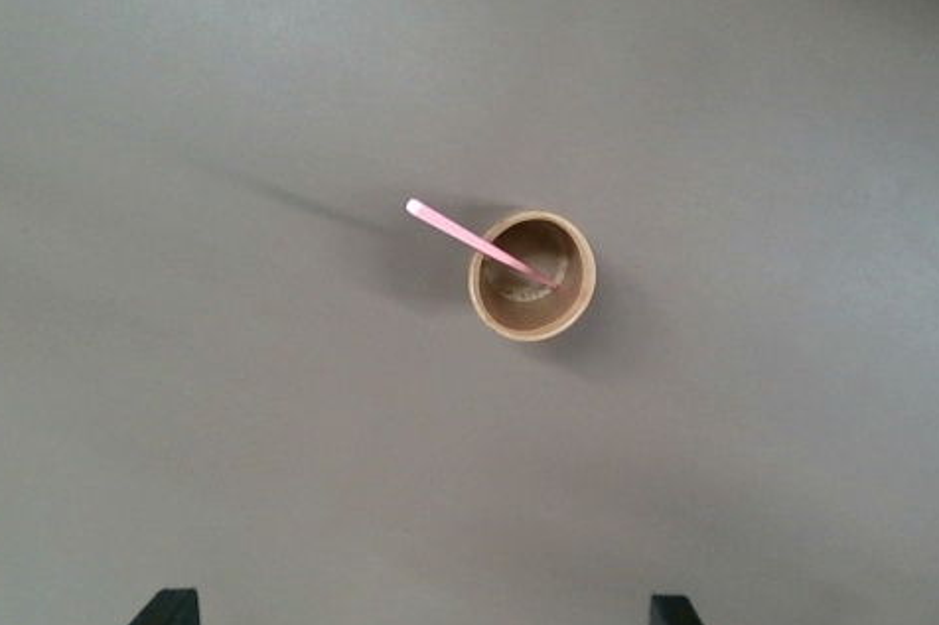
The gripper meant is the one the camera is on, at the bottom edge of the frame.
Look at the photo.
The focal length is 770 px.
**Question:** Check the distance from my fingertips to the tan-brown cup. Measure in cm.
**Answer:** 42.9 centimetres

